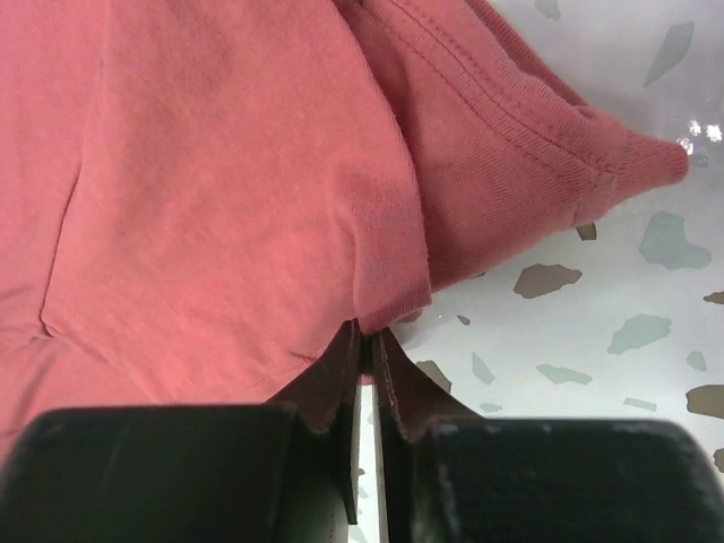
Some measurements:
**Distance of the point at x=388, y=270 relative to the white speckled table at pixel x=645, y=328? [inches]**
3.4

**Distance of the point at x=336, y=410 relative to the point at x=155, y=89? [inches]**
4.6

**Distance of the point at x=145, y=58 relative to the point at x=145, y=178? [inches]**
1.6

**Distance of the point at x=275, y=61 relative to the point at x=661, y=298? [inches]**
5.4

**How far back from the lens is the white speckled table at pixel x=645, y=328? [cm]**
14.4

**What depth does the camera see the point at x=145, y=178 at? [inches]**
6.1

